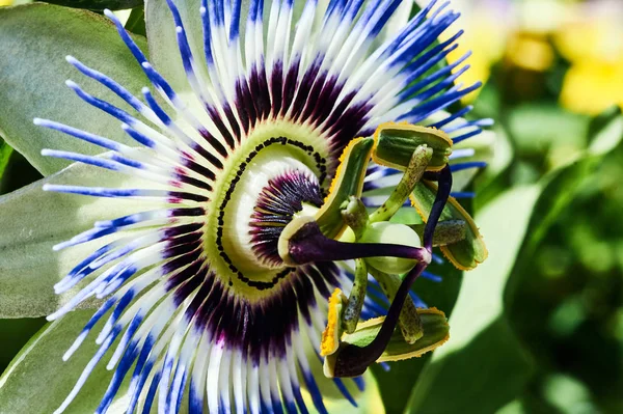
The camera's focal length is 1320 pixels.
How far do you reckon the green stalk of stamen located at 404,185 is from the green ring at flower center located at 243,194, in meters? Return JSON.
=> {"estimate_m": 0.022}
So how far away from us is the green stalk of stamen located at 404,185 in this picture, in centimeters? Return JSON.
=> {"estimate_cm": 16.9}
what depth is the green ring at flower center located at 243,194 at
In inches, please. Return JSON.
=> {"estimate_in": 6.9}
